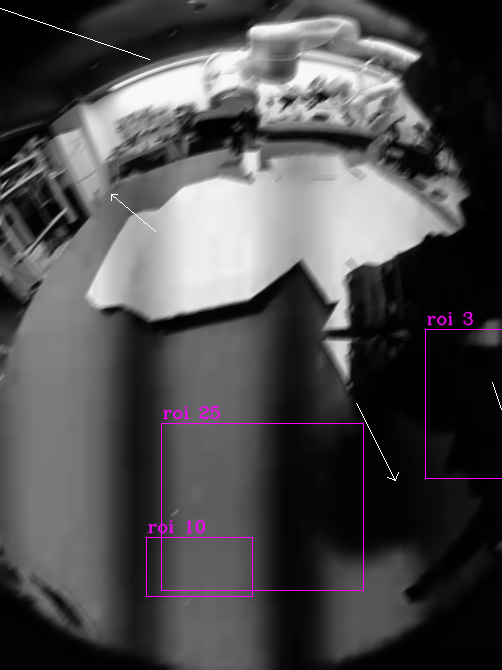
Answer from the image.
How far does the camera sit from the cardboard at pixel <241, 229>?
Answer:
18.3 cm
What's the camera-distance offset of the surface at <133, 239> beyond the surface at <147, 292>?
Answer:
6.0 cm
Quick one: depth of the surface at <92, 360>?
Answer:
13.4 cm
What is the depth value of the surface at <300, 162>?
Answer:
27.3 cm
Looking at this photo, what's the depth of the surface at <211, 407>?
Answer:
10.4 cm
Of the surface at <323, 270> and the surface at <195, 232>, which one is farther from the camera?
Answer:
the surface at <195, 232>
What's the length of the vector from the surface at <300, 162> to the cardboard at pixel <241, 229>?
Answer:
22.6 cm
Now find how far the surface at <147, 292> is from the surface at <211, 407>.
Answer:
10.0 cm
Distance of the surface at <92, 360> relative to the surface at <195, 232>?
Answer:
14.5 cm
